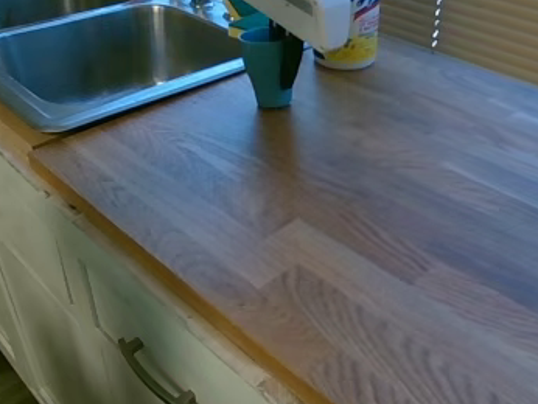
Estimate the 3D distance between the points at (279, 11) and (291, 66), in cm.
8.0
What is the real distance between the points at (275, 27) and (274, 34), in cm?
1.3
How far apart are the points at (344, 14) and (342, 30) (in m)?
0.018
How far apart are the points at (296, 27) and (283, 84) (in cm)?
10.8
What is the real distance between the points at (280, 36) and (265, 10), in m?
0.039
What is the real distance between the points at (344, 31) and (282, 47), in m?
0.114
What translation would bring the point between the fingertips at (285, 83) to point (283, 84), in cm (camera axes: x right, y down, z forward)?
-0.2, 0.4, -1.2
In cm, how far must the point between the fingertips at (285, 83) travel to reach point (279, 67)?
2.9
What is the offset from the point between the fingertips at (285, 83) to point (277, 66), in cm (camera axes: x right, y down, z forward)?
-1.0, -2.1, -1.9
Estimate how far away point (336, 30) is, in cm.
70.7
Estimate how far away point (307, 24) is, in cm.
72.5
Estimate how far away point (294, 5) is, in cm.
73.4
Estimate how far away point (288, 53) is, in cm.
79.4
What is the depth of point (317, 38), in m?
0.716
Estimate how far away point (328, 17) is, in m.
0.693
